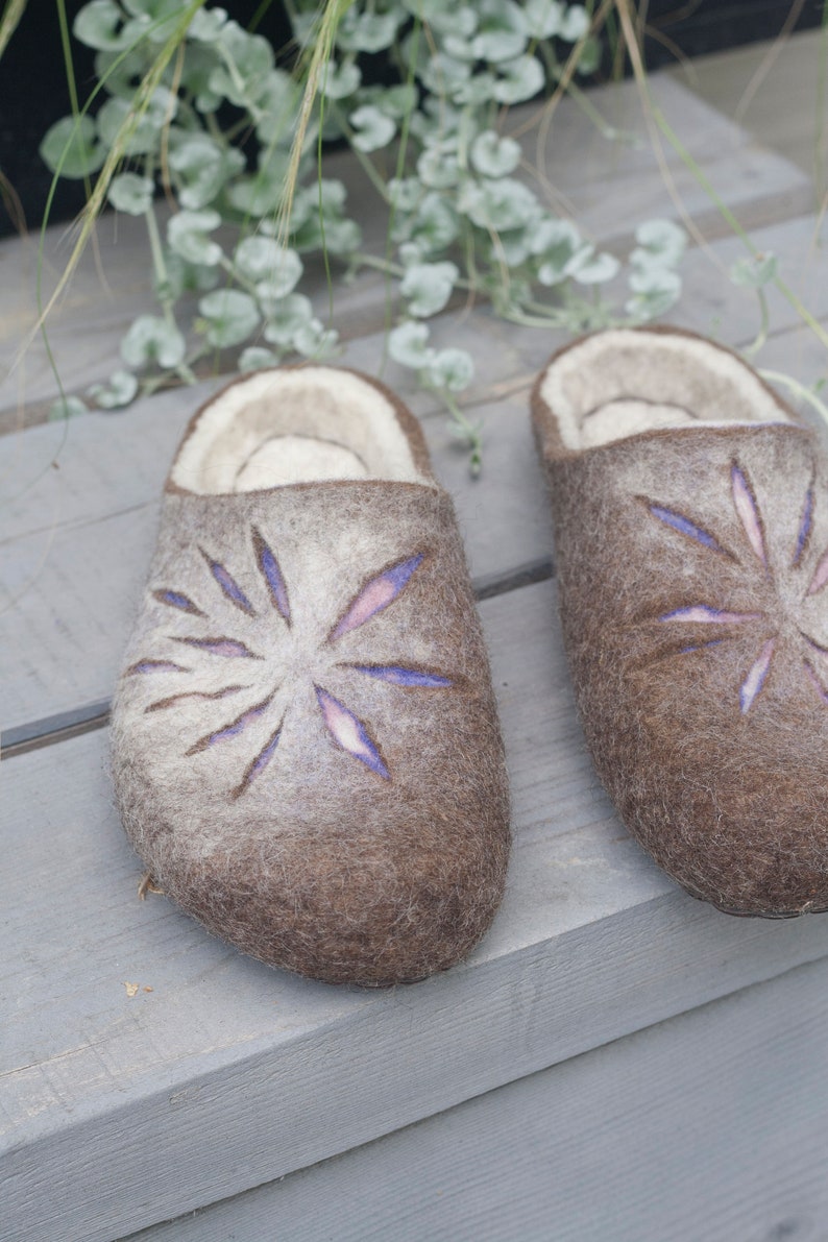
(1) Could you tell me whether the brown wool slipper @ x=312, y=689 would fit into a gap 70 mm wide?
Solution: No
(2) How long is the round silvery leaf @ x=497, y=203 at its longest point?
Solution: About 32 mm
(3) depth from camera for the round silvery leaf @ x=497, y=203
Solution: About 722 mm
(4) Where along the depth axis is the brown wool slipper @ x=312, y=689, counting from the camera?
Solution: About 529 mm
